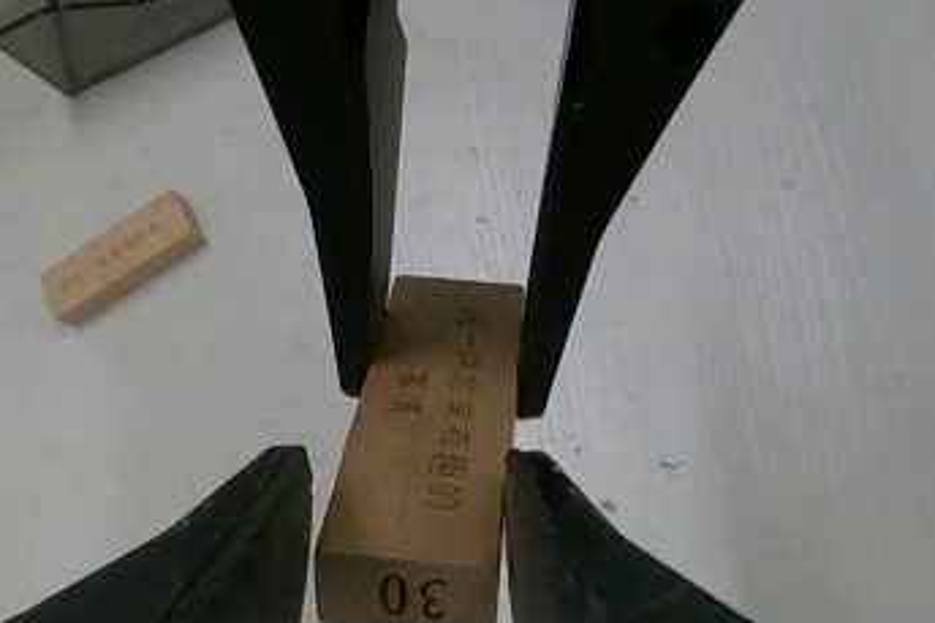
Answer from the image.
Lateral shift needed to align the end effector with the wooden block located at 417,504 in centimeters? Leave out the unit. Positive means right.
+0.3
What's the range from the camera to the wooden block located at 417,504 in centimeters? Leave out the unit.
14.6
